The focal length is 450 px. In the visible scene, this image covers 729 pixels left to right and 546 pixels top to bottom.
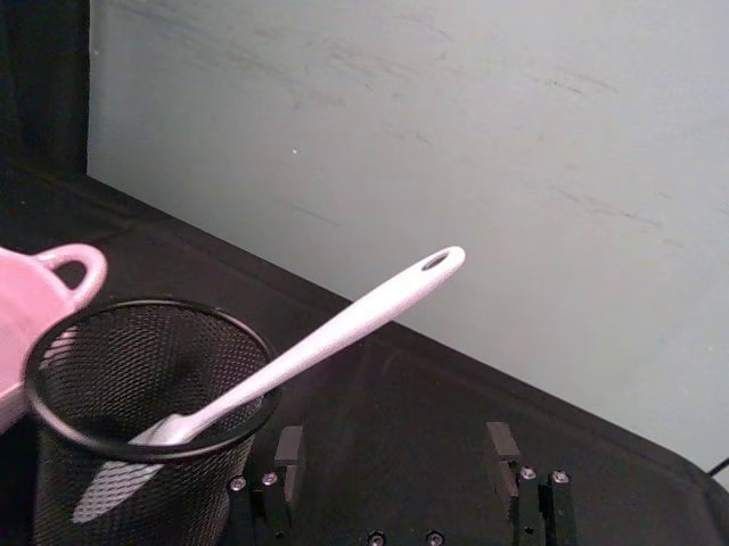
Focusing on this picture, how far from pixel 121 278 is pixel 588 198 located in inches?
23.32

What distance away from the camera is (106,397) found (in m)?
0.210

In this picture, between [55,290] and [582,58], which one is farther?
[582,58]

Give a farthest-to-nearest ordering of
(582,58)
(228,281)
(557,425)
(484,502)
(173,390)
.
(582,58)
(228,281)
(557,425)
(484,502)
(173,390)

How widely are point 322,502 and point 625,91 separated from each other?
1.945ft

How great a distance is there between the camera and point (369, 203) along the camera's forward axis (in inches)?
28.81

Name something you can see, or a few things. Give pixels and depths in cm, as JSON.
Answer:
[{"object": "spoon", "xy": [343, 324], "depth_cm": 16.0}]

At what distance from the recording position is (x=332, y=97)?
685mm

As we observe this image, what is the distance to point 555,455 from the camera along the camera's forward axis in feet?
1.219

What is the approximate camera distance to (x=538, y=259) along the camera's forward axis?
682 mm

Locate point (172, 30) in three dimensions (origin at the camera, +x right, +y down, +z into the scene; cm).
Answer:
(-31.0, -39.5, 71.9)

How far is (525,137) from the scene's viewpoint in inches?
24.51

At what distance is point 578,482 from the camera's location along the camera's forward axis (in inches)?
14.04

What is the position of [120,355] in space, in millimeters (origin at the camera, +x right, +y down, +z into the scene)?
(-114, 38, 208)

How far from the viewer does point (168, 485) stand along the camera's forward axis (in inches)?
6.12

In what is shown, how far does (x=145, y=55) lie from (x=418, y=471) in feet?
2.569

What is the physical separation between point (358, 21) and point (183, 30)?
29.4 centimetres
